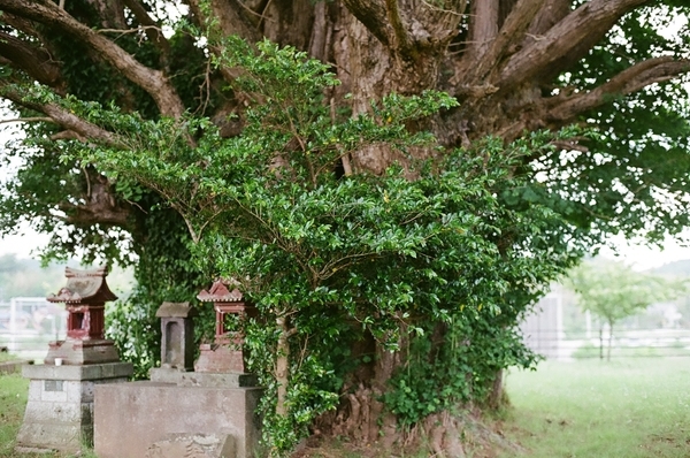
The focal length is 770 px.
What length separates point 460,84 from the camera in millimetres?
7895

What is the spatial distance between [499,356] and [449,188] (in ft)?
11.4

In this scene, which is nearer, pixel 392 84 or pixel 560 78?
pixel 392 84

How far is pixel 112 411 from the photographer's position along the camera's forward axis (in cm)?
760

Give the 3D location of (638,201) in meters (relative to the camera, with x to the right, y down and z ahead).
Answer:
(3.54, -0.33, 9.30)

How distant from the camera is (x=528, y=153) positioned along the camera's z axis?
6.64m

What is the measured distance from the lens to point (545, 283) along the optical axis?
7348 millimetres

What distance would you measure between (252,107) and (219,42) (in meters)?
0.64

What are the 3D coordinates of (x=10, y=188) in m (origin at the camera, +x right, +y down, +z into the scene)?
(-4.41, -0.54, 10.19)

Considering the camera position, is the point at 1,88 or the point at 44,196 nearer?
the point at 1,88

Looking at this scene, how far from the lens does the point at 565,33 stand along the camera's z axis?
8.12m

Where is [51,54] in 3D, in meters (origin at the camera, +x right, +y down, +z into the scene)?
(-3.60, -2.13, 9.45)

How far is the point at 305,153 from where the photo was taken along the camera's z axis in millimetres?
6559

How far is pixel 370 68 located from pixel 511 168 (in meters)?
1.66

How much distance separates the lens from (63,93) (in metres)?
9.62

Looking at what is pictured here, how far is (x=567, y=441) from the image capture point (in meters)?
9.27

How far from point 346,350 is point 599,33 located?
4680 millimetres

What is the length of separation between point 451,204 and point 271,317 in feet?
6.07

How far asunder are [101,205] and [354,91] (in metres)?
4.25

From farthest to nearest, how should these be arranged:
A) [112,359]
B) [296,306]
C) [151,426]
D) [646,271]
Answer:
[646,271] → [112,359] → [151,426] → [296,306]

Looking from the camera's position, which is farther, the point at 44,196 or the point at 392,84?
the point at 44,196

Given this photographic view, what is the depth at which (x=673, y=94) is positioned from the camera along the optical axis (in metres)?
9.84

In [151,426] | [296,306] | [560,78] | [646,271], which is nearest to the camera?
[296,306]
